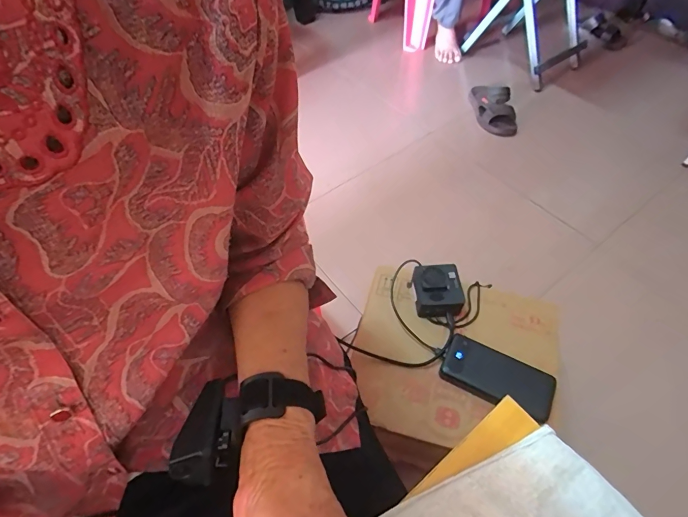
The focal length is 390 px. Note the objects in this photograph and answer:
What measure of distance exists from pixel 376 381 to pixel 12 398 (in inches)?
17.57

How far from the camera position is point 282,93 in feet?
0.864

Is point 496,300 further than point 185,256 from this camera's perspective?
Yes

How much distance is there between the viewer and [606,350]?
4.191 ft

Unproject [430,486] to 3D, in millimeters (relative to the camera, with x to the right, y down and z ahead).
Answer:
(62, 164, 281)

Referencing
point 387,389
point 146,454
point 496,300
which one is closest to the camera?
point 146,454

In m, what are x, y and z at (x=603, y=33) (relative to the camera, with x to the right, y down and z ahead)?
(0.958, -0.830, 1.438)

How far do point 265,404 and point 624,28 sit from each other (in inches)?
74.21

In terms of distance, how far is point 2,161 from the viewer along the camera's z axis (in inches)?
5.83

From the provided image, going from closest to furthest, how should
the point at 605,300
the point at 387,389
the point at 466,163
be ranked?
the point at 387,389
the point at 605,300
the point at 466,163

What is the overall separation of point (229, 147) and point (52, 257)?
0.110m

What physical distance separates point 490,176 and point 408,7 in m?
0.710

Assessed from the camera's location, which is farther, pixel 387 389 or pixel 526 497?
pixel 387 389

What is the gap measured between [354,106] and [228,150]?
176.8 centimetres

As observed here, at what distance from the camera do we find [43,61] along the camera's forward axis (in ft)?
0.474

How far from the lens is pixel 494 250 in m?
1.435

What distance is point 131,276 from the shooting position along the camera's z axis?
25.0cm

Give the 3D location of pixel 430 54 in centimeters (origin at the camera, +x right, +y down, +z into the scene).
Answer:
(34.3, -81.2, 155.3)

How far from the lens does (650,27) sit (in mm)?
1579

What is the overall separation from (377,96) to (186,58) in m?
1.715

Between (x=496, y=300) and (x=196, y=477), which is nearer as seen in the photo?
(x=196, y=477)

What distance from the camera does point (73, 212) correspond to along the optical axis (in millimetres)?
198

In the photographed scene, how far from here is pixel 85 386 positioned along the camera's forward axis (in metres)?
0.254
